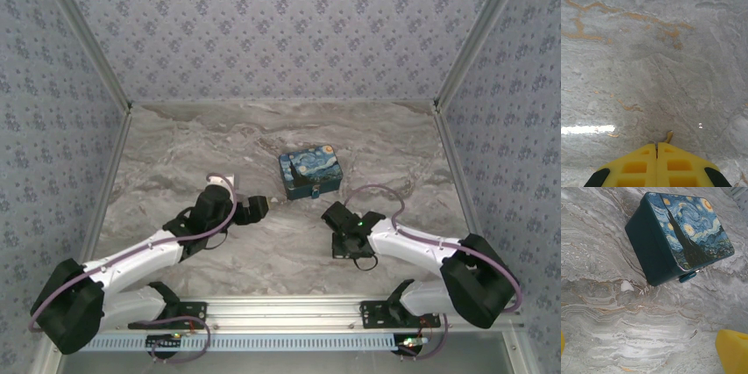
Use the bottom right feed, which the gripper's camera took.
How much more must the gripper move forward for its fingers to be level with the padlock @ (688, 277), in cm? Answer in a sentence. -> The forward offset of the padlock @ (688, 277) from the gripper's fingertips along the gripper's pointing direction is 19.2 centimeters.
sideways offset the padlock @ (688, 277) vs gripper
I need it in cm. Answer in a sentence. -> Compared with the fingertips, the padlock @ (688, 277) sits off to the side by 9.1 centimeters right.
